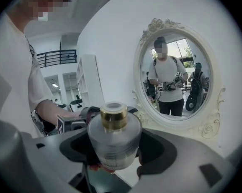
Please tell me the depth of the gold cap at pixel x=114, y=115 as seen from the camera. It's 5.7 cm away.
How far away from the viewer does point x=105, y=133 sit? About 6.1 cm from the camera.
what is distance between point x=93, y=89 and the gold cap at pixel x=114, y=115 About 102.0 cm, straight-line.
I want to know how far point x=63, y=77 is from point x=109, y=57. About 268.1 cm.
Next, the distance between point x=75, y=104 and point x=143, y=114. Roughly 216.8 cm.
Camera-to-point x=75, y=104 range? Around 180.7 cm.
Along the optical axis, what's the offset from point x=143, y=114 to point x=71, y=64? Roughly 168.8 cm farther from the camera.
